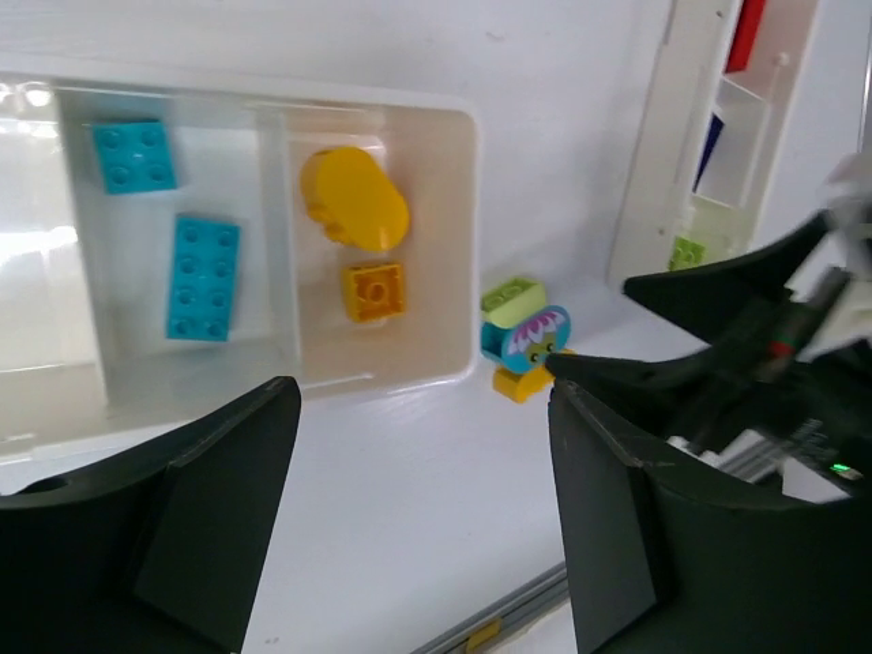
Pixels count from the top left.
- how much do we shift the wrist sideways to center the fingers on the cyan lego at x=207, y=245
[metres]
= left 0.11
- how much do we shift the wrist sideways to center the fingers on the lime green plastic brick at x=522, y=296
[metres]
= right 0.06
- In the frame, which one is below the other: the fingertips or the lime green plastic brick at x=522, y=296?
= The fingertips.
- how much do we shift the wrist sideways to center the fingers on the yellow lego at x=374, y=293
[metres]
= left 0.03
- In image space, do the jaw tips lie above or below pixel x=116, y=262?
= Below.
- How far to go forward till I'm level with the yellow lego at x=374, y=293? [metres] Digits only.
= 0.14
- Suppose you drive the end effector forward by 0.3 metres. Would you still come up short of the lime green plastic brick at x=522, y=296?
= No.
